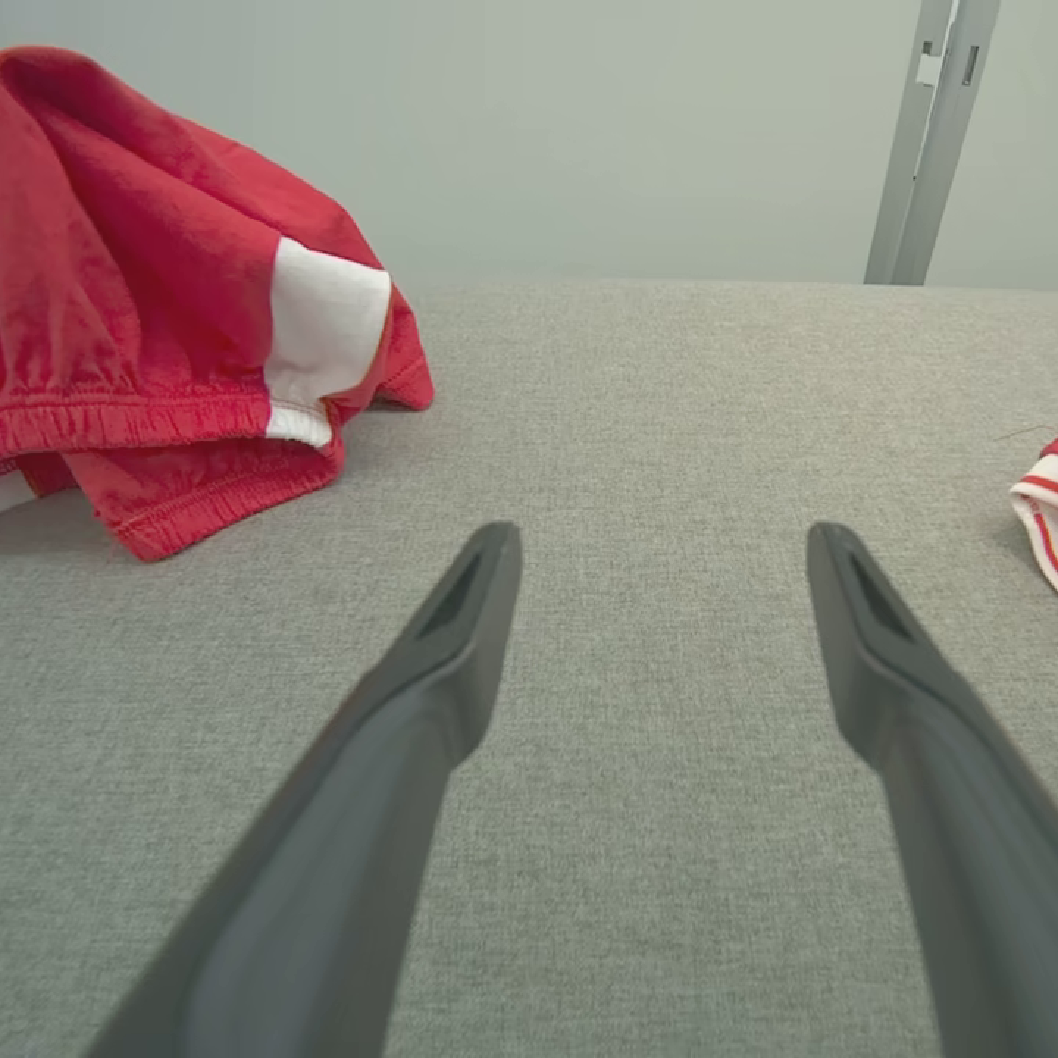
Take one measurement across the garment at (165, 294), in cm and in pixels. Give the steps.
Physical size ≈ 14.2 cm
Edge pixels: (130, 546), (189, 123)
Apparent size = √((189 - 130)² + (546 - 123)²) = 427 px
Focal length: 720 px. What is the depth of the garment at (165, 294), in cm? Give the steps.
Distance from the camera = focal length × physical size / apparent size = 720 × 14.2 / 427 = 23.9 cm
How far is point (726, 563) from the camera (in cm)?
25.5
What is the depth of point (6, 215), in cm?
19.3
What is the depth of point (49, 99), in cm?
19.6
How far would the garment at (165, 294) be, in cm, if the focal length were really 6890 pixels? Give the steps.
Distance from the camera = focal length × physical size / apparent size = 6890 × 14.2 / 427 = 229.1 cm
